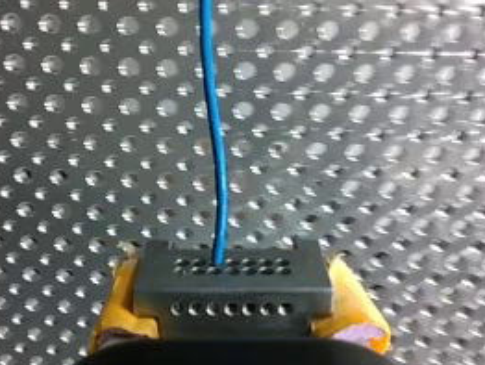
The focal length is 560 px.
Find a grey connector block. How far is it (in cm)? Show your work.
Position in the image: (230, 280)
Opposite edges: (134, 289), (330, 289)
Span in the image = 330 - 134 = 196 px
Actual span ≈ 4.1 cm
Distance from the camera = focal length · actual span / span in the image = 560 · 4.1 / 196 = 11.7 cm
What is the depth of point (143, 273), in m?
0.12
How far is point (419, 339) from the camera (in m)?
0.33
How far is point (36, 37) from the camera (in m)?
0.28
